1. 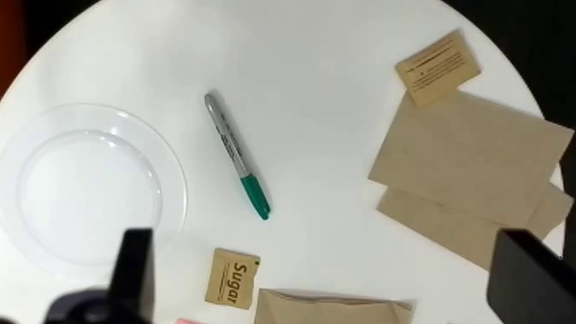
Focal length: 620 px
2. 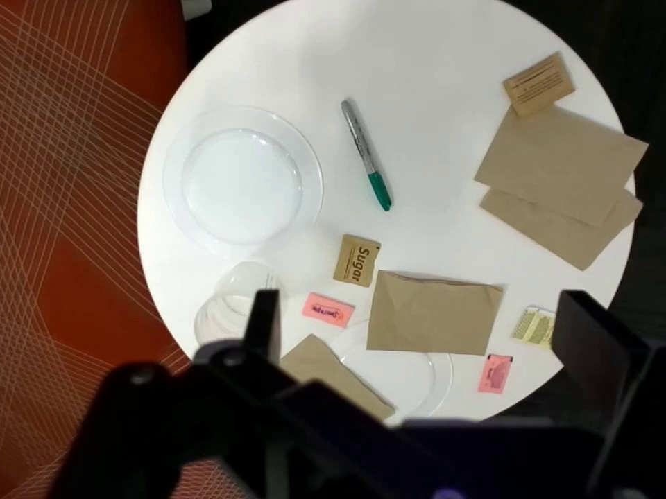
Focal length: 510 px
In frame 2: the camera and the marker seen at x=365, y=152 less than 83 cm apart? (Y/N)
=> Y.
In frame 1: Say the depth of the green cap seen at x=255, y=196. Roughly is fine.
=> 60 cm, roughly.
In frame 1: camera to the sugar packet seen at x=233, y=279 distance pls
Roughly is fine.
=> 64 cm or so.
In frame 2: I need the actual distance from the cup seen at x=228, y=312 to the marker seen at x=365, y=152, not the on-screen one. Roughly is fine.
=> Somewhere around 28 cm.
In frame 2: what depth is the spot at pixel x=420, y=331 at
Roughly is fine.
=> 67 cm from the camera.
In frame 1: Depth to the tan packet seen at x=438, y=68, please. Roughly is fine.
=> Depth: 59 cm.
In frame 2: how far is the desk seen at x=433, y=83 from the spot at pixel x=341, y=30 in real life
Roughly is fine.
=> I get 11 cm.
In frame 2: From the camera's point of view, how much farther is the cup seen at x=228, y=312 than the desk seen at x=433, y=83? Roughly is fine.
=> Roughly 11 cm.
